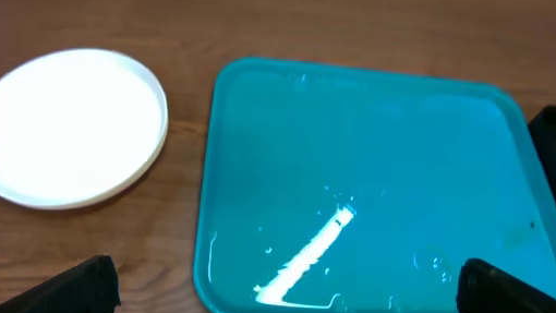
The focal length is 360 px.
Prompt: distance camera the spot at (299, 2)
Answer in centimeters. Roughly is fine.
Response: 53

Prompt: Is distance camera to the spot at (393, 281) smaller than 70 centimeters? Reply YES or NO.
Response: YES

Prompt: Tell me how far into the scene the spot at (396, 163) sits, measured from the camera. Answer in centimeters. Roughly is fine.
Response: 42

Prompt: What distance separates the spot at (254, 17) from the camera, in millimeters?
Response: 500

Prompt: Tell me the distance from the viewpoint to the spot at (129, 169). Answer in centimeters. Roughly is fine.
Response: 37

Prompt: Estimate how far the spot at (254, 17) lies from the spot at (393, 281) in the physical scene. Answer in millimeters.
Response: 385

